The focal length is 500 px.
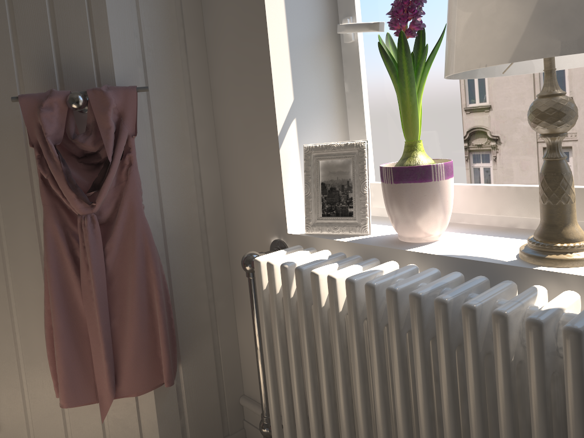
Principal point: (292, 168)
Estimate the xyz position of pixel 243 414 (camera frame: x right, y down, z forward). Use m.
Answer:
(-0.15, 0.76, 1.56)

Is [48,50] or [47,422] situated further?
[47,422]

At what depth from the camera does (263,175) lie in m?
1.35

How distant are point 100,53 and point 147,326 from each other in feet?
2.38

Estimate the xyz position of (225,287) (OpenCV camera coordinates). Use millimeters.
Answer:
(-200, 359, 1518)

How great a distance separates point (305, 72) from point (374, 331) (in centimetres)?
72

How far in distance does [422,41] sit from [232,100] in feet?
1.80

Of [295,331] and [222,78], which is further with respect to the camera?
[222,78]

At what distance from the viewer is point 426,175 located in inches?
40.4

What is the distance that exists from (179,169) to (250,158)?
208mm

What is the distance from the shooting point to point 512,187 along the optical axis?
109 centimetres

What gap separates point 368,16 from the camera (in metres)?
1.34

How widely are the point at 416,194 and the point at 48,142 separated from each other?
2.91 ft

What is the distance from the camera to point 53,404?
1.39 metres

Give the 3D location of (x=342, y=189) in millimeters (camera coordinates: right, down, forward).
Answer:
(123, 51, 1230)

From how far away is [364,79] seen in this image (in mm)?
1372

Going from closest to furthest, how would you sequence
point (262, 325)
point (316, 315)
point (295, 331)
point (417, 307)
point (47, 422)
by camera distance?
1. point (417, 307)
2. point (316, 315)
3. point (295, 331)
4. point (262, 325)
5. point (47, 422)

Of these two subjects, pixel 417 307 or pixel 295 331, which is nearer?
pixel 417 307

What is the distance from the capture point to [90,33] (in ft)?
4.27

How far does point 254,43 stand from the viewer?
1307 mm

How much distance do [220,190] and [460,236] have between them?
721 mm

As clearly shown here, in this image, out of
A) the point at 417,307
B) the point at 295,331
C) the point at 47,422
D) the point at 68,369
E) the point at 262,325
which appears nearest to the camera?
the point at 417,307

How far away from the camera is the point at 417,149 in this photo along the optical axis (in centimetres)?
108
